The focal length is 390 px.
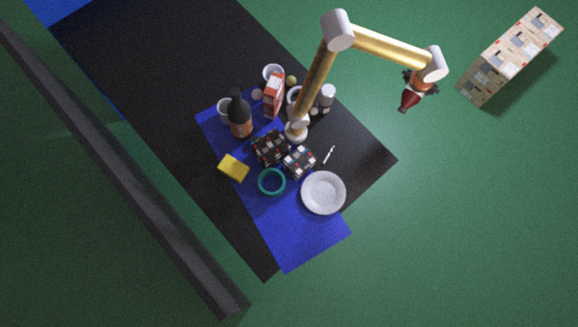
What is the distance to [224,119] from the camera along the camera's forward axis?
1.397 metres

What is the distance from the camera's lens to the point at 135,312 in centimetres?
202.1

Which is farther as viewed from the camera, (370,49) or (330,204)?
(330,204)

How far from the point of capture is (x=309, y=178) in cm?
137.0

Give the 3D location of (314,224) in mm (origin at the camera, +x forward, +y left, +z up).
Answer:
(1334, -86, -206)

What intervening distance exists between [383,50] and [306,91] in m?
0.260

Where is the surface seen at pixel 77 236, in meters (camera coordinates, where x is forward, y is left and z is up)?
(2.129, 1.142, -0.396)

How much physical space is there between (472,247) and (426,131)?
2.363 feet

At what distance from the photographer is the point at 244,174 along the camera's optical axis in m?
1.344

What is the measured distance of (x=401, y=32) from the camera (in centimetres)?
264.0

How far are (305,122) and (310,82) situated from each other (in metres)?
0.220

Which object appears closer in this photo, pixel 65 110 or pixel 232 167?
pixel 65 110

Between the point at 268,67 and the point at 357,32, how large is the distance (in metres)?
0.591

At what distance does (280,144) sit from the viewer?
1333 mm

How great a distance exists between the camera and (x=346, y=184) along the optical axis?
4.542 feet

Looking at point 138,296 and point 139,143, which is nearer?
point 138,296

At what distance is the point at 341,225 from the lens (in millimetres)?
1337
